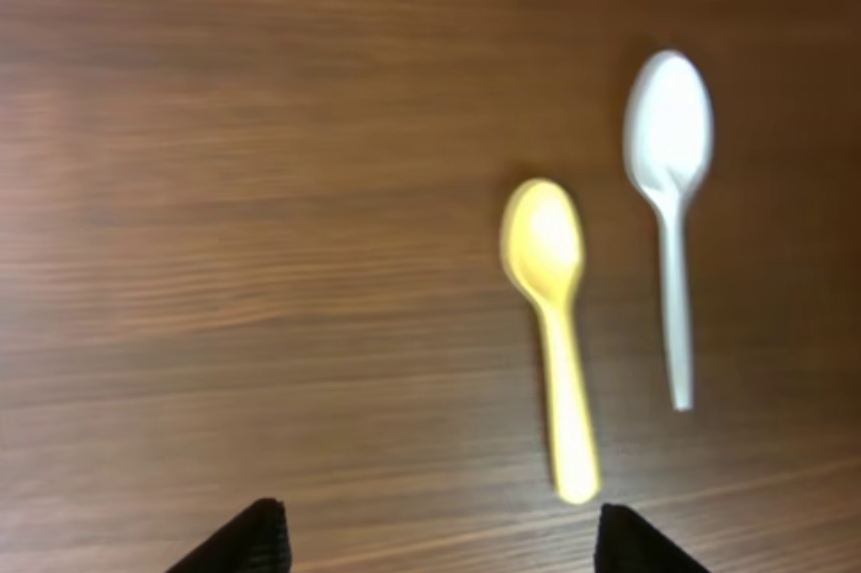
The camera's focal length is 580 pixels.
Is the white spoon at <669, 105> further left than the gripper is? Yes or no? no
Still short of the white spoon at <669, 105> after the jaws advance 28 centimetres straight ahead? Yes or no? no
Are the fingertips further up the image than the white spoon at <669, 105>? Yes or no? no
